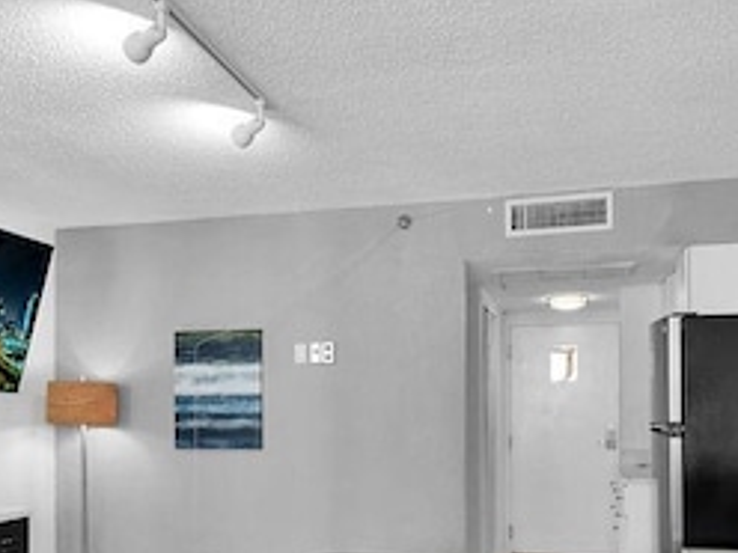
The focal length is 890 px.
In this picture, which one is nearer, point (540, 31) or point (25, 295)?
point (540, 31)

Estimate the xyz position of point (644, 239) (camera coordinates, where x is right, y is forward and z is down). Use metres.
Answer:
(1.44, 4.92, -0.17)

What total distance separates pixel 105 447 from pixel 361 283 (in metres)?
1.95

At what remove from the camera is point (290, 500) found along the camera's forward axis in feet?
17.0

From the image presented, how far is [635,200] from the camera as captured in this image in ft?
16.3

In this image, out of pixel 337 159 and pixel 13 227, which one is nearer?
pixel 337 159

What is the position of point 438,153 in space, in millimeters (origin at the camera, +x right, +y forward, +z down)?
(310, 4299, -557)

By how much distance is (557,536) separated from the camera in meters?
7.75

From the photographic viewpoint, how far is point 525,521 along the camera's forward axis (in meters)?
7.86

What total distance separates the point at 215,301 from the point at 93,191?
3.39ft

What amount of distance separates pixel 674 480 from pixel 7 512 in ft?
11.1

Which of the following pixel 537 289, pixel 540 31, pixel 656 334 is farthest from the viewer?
pixel 537 289

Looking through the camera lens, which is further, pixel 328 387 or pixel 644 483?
pixel 644 483

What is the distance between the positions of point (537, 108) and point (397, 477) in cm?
233

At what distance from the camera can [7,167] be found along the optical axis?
14.3 feet

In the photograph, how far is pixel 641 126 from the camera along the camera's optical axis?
399 cm

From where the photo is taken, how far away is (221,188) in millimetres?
4849

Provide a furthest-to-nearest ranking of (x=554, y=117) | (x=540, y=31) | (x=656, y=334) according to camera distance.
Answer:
(x=656, y=334) > (x=554, y=117) > (x=540, y=31)

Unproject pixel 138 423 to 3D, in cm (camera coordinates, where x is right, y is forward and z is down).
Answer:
(-147, 545, 94)

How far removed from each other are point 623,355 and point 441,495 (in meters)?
2.79

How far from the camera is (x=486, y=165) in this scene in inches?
178

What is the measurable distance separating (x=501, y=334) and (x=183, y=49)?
4540 mm

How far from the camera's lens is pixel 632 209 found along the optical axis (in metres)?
4.96
